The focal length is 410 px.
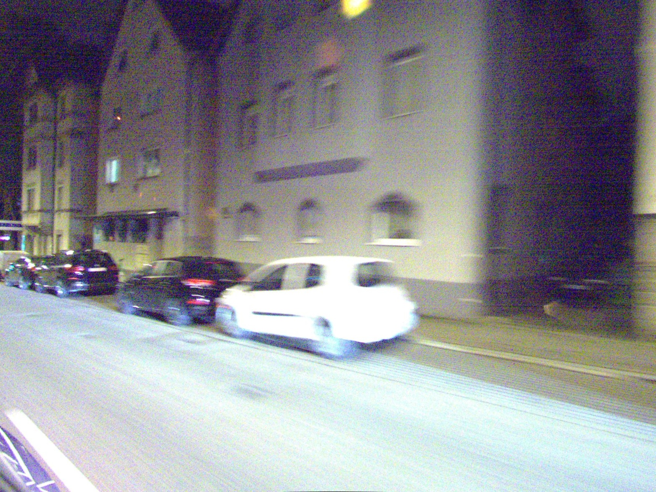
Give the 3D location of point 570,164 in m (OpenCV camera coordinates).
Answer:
(9.04, -2.95, 15.01)

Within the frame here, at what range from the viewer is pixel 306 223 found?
1210 cm

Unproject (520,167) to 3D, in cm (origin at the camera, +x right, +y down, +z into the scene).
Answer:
(512, -203, 1075)

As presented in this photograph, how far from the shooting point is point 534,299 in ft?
37.8

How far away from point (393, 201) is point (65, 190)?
25290mm

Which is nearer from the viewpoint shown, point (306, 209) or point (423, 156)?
point (423, 156)

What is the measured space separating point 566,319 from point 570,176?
27.9 ft

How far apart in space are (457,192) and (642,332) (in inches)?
160

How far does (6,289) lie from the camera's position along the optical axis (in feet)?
59.5

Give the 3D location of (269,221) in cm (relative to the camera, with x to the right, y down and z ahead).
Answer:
(-180, -74, 1281)

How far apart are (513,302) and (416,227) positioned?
144 inches

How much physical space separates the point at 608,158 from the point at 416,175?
1767cm

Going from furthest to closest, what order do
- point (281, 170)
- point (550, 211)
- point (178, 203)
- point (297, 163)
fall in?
point (178, 203) → point (550, 211) → point (281, 170) → point (297, 163)

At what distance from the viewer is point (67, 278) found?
14.2 metres

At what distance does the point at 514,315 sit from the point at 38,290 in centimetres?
1728

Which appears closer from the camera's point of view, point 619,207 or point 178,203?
point 178,203

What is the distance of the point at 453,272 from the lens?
343 inches

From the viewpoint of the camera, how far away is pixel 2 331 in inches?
317

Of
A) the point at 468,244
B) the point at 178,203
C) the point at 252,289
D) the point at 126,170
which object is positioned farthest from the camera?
the point at 126,170

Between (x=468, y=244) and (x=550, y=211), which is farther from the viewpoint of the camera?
(x=550, y=211)

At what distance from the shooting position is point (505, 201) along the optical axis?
33.2 ft

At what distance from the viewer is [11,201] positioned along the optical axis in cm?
4287

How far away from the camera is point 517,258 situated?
10770 mm
